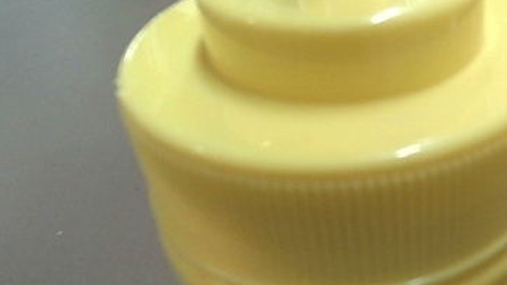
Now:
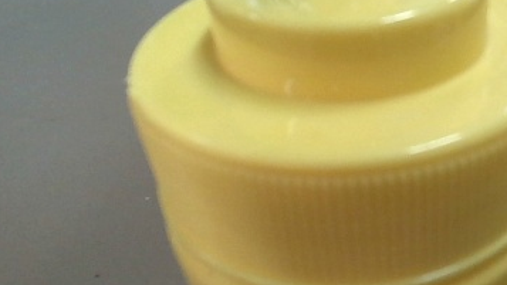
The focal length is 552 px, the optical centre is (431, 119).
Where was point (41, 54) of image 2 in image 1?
out of view
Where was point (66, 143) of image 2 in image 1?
out of view
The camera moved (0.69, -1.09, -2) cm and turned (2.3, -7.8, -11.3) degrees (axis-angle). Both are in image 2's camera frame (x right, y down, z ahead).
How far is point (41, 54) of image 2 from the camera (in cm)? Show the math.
In image 1: out of view, so can't triangulate
Depth by eye ≈ 42.9 cm
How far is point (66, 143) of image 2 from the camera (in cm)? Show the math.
In image 1: out of view, so can't triangulate
Depth by eye ≈ 34.0 cm
